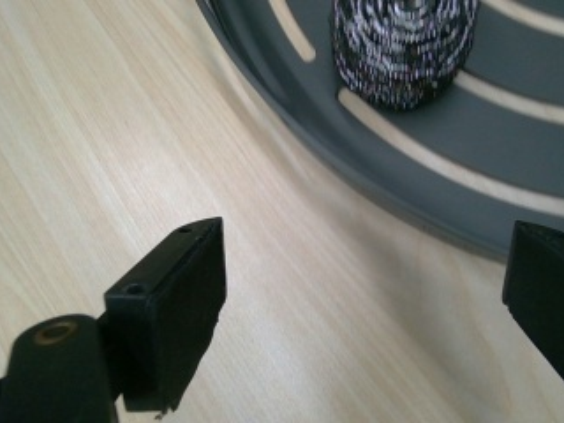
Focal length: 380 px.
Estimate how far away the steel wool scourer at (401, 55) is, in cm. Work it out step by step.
Real size ≈ 5.6 cm
Endpoints: (333, 55), (467, 55)
Size in pixels = 467 - 333 = 134 px
Depth = focal length · real size / size in pixels = 380 · 5.6 / 134 = 15.9 cm
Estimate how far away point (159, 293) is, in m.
0.07
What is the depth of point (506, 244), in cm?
16.7
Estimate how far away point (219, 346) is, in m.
0.18
